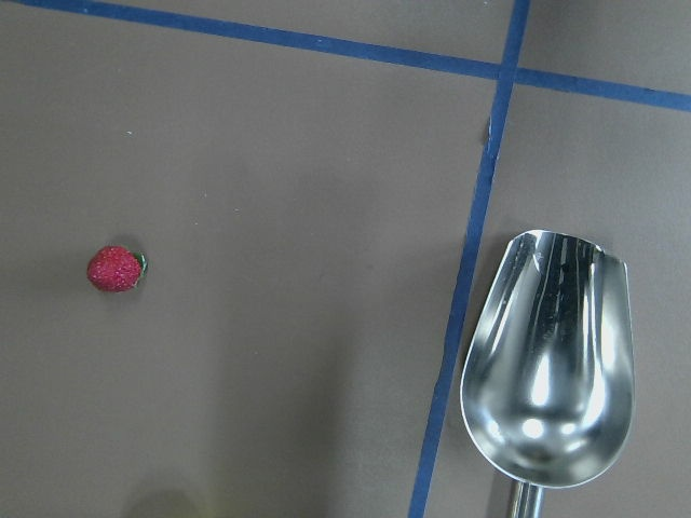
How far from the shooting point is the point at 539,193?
1.038 ft

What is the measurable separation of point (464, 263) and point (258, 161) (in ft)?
0.50

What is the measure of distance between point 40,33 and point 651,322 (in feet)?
1.47

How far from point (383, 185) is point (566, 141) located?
4.61 inches

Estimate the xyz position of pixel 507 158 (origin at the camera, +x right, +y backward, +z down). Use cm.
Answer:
(10.2, -31.7, -6.3)

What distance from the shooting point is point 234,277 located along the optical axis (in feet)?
1.11

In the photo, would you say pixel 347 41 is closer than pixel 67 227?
Yes

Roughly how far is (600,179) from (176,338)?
0.973 ft

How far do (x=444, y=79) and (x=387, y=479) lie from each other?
0.27m

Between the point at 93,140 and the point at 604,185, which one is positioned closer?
the point at 604,185

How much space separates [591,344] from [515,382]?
51 millimetres

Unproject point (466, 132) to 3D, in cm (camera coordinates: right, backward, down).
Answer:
(7.7, -31.9, -8.0)

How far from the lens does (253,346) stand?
1.108ft

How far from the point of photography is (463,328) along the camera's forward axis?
324 mm

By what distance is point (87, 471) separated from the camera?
0.35 meters

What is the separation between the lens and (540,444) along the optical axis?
0.966 ft

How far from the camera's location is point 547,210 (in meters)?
0.32

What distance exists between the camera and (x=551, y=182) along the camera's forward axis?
0.32 meters

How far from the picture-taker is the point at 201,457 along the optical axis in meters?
0.34

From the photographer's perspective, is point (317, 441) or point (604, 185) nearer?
point (604, 185)

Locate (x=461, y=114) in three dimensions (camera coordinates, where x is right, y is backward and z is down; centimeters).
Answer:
(7.3, -31.9, -9.1)
